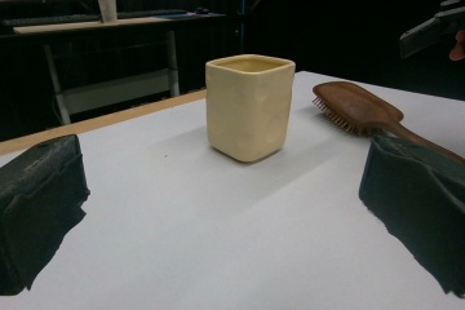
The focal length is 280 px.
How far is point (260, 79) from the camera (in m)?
0.284
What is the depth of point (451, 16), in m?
0.273
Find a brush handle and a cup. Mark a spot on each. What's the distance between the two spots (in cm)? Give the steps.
Brush handle: pixel (394, 127), depth ≈ 35.0 cm
Cup: pixel (248, 79), depth ≈ 28.3 cm
Offset in the image plane ≈ 19.9 cm
Depth offset = 35.0 - 28.3 = 6.7 cm
Distance = √(offset in the image plane² + depth offset²) = √(19.9² + 6.7²) = 21.0 cm
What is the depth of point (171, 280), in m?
0.204
